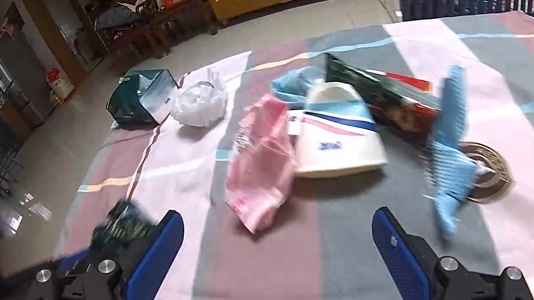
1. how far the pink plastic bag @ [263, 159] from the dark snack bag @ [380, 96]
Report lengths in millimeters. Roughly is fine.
approx 130 mm
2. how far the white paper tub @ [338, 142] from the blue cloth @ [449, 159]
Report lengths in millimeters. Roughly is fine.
approx 104 mm
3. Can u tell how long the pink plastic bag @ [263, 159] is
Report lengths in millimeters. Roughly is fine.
Best guess, 120 mm.
